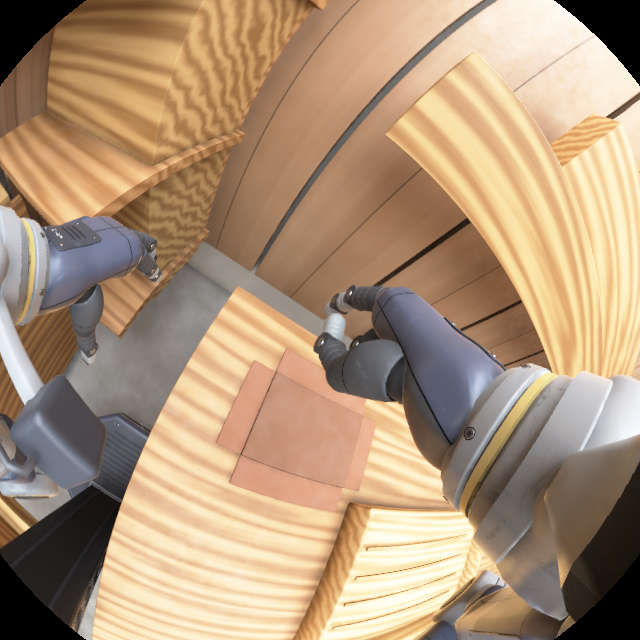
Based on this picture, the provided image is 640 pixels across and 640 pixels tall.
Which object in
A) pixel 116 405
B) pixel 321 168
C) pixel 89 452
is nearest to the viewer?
pixel 89 452

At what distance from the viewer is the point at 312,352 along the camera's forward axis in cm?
54.1

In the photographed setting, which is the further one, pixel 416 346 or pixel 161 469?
pixel 161 469

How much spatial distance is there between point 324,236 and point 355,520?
82.4 cm

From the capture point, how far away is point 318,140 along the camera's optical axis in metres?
0.531

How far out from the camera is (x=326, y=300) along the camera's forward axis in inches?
41.19

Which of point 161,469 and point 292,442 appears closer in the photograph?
point 161,469

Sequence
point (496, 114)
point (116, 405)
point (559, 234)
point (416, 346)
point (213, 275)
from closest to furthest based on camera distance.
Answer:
point (416, 346), point (496, 114), point (559, 234), point (116, 405), point (213, 275)

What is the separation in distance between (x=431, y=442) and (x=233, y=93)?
586 mm

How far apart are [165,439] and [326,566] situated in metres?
0.434

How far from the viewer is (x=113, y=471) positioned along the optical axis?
501 millimetres

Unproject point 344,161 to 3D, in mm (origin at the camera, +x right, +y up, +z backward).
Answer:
(68, 443, -564)

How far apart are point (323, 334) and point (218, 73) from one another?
0.460 meters

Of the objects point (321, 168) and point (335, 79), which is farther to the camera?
point (321, 168)

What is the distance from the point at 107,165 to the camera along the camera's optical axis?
9.03 inches

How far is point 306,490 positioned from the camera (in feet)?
1.287

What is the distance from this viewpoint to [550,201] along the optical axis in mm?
219

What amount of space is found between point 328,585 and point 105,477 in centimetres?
81.2

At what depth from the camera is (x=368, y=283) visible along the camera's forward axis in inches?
35.30

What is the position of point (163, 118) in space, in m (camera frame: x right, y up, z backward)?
(-0.239, 0.307, -0.214)

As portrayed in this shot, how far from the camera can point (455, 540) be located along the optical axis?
0.509 m

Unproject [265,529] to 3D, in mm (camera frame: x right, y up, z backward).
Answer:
(-103, -395, -320)

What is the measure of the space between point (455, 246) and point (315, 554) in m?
0.912
